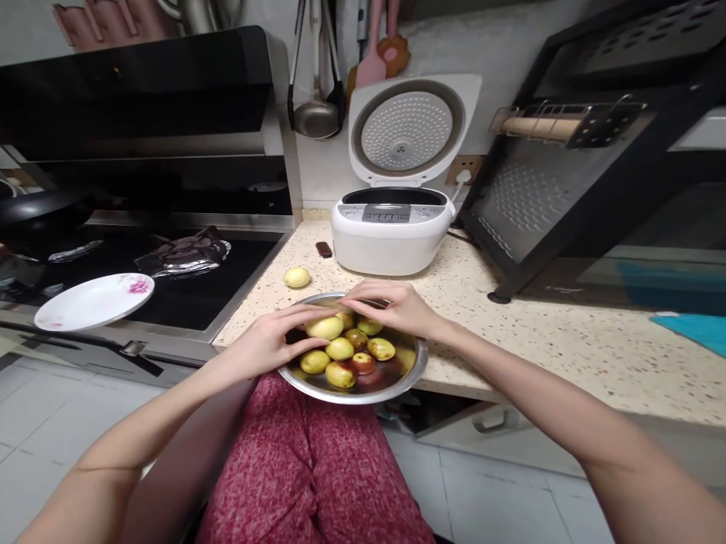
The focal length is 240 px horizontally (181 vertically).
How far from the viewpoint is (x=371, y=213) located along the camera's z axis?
1.360 ft

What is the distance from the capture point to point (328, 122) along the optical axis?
53.0cm

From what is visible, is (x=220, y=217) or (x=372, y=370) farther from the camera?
(x=220, y=217)

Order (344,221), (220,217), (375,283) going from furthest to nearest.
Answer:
1. (220,217)
2. (344,221)
3. (375,283)

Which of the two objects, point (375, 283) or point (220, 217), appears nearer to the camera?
point (375, 283)

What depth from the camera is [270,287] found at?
0.47 meters

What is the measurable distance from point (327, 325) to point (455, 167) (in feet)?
2.04

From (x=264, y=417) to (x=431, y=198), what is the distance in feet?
2.19

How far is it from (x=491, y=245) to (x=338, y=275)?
333mm

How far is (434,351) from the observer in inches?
14.98

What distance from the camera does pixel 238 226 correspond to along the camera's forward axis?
82.6cm

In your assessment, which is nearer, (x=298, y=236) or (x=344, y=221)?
(x=344, y=221)

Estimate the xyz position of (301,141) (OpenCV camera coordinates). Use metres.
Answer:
(-0.158, -0.447, 0.589)

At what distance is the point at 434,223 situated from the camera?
0.42 metres

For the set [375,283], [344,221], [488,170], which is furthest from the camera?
[488,170]

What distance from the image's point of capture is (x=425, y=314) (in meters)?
0.31

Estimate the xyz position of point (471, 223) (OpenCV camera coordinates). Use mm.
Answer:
(272, -168, 698)

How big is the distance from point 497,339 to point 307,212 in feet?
2.12

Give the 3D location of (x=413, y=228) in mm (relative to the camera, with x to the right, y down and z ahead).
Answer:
(77, -94, 412)

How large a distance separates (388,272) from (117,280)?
58.7cm

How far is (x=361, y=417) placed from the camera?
462 mm

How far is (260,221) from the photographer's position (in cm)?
81.8

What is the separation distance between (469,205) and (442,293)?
38.4 cm
